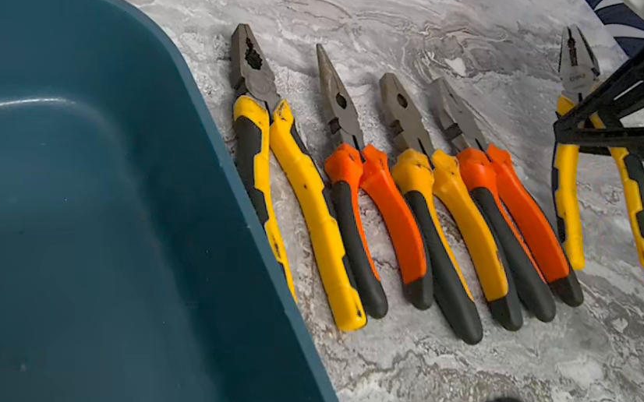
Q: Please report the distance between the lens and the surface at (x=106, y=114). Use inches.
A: about 9.5 in
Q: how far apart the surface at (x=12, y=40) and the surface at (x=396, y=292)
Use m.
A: about 0.231 m
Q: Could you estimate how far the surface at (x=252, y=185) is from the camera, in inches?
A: about 10.5 in
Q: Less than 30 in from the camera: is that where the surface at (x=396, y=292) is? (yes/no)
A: yes
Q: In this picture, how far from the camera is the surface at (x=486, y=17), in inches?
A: about 19.9 in
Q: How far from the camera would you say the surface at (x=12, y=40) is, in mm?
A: about 203 mm
